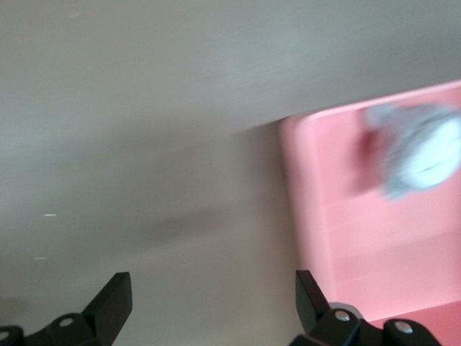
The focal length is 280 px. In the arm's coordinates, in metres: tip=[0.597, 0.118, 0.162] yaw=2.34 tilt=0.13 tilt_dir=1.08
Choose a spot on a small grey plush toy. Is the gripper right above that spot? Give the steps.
Small grey plush toy: pixel (418, 143)
Going straight down, the gripper lands at: (215, 192)
Offset right in the picture ≈ 0.188 m
Offset up in the picture ≈ 0.060 m
Picture right, in the arm's axes = (cos(yaw), sin(yaw)) = (cos(2.34), sin(2.34)) = (-0.696, 0.718)
Picture up, in the arm's axes = (-sin(yaw), cos(yaw)) = (-0.718, -0.696)
Move = offset right · picture right + offset up · picture up = 0.188 · (-0.696, 0.718) + 0.060 · (-0.718, -0.696) = (-0.174, 0.093) m
New position = tip + move = (0.597, 0.118) + (-0.174, 0.093) = (0.423, 0.211) m
Length of the move = √((-0.174)² + 0.093²) = 0.197 m
Lined up (within 0.02 m)? 0.197 ≥ 0.02, so no
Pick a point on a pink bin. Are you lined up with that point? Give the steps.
Pink bin: pixel (383, 256)
Going straight down, the gripper lands at: (215, 192)
Offset right in the picture ≈ 0.215 m
Offset up in the picture ≈ -0.096 m
Picture right, in the arm's axes = (cos(yaw), sin(yaw)) = (cos(2.34), sin(2.34)) = (-0.696, 0.718)
Picture up, in the arm's axes = (-sin(yaw), cos(yaw)) = (-0.718, -0.696)
Move = offset right · picture right + offset up · picture up = 0.215 · (-0.696, 0.718) + (-0.096) · (-0.718, -0.696) = (-0.081, 0.221) m
New position = tip + move = (0.597, 0.118) + (-0.081, 0.221) = (0.516, 0.339) m
Length of the move = √((-0.081)² + 0.221²) = 0.235 m
Lined up (within 0.02 m)? 0.235 ≥ 0.02, so no
